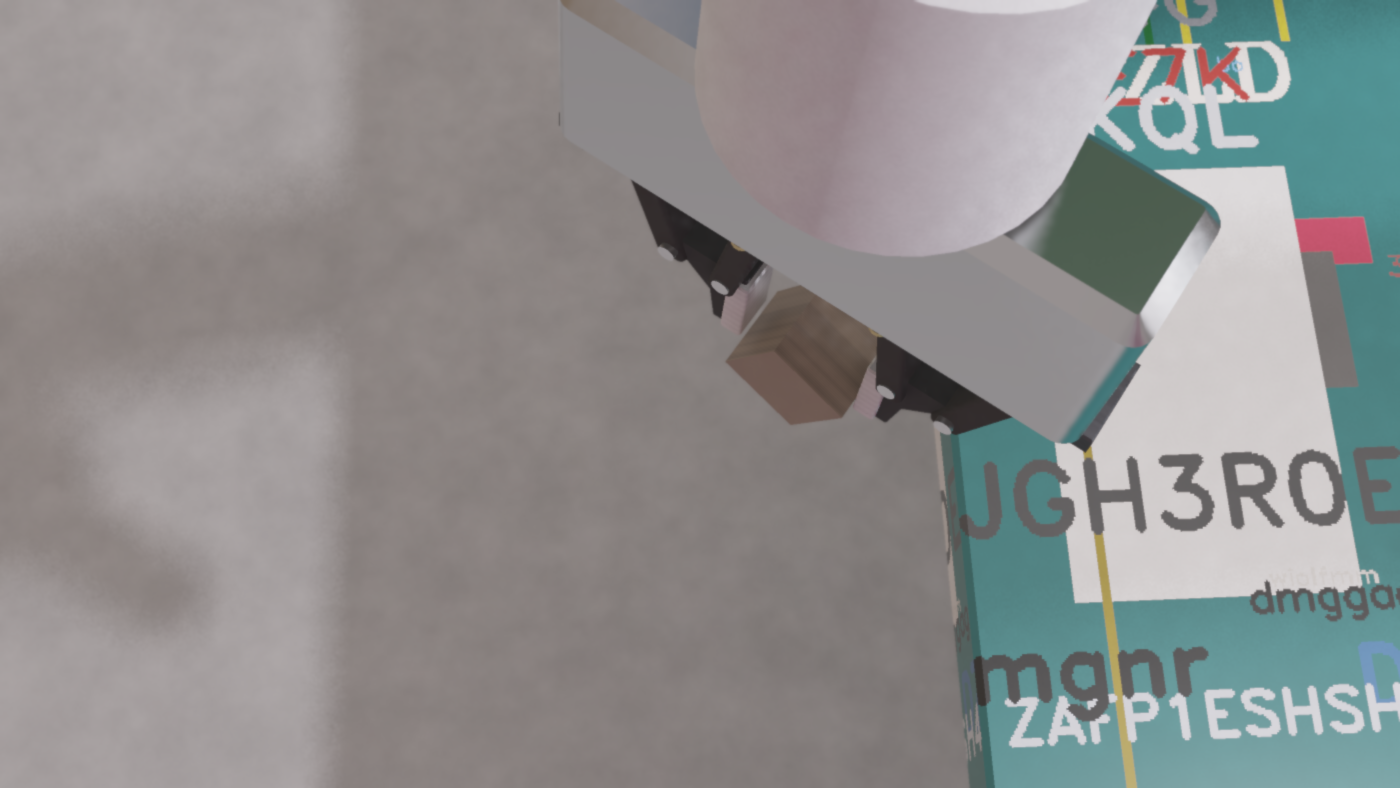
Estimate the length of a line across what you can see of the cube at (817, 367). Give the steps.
Physical span: about 3.1 cm
Opposite edges: (755, 321), (856, 396)
Span in pixels = sqrt((856 - 755)^2 + (396 - 321)^2) = 126 px
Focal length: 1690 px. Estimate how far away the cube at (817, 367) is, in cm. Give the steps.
Depth = focal length * physical span / span in pixels = 1690 * 3.1 / 126 = 41.6 cm
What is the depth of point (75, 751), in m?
1.289
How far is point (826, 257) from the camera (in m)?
0.329
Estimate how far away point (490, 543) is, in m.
1.352
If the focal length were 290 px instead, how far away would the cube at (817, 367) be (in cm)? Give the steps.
Depth = focal length * physical span / span in pixels = 290 * 3.1 / 126 = 7.1 cm
